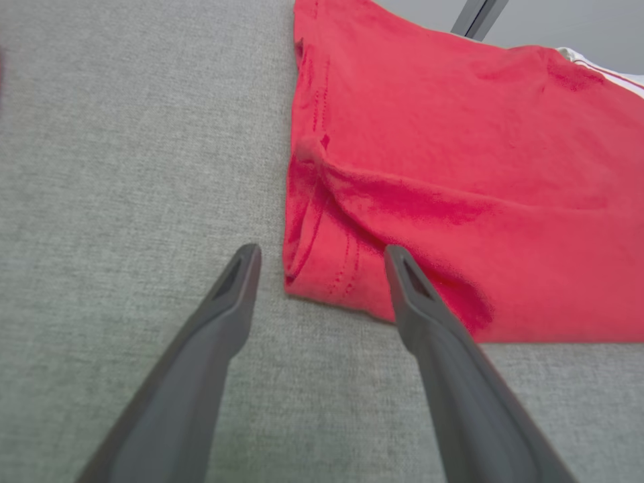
In camera coordinates, the surface at column 361, row 114 has a depth of 17.8 cm.
In camera coordinates, the surface at column 445, row 73 has a depth of 20.7 cm.
In camera coordinates, the surface at column 616, row 298 has a depth of 14.7 cm.
In camera coordinates, the surface at column 497, row 157 has a depth of 18.4 cm.
In camera coordinates, the surface at column 25, row 261 has a depth of 11.0 cm.
